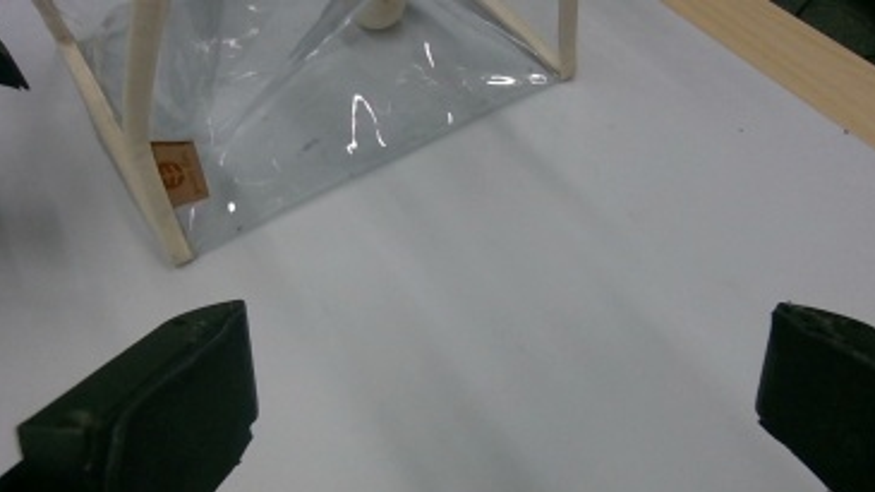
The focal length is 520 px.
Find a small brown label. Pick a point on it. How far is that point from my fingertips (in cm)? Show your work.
Where the fingertips would meet: pixel (502, 317), depth: about 11.2 cm
Small brown label: pixel (180, 174), depth: about 23.5 cm
Ahead = object depth - fingertip depth = 23.5 - 11.2 = 12.3 cm
Right of the fingertips: about -13.6 cm
Down from the fingertips: about -5.8 cm
Total distance = sqrt(ahead^2 + right^2 + down^2) = sqrt(12.3^2 + (-13.6)^2 + (-5.8)^2) = 19.2 cm
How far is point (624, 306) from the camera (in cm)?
24.0
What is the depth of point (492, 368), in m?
0.226
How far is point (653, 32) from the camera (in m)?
0.339
